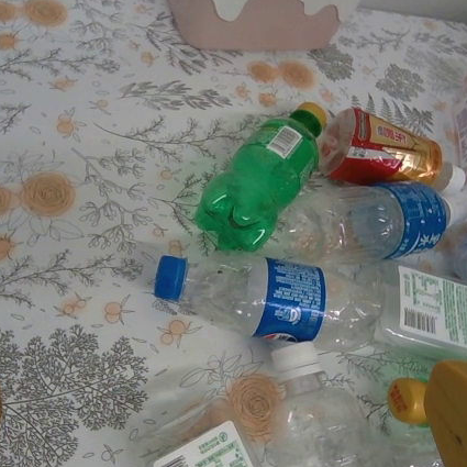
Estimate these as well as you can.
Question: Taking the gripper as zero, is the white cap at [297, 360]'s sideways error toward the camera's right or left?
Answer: right

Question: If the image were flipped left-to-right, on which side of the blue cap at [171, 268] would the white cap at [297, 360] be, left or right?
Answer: left

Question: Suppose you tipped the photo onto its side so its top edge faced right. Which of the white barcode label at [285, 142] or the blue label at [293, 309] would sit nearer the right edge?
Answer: the white barcode label

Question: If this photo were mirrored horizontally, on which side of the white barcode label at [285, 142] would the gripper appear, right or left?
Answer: right

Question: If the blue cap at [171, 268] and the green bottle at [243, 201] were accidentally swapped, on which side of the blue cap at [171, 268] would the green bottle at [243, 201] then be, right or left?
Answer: left

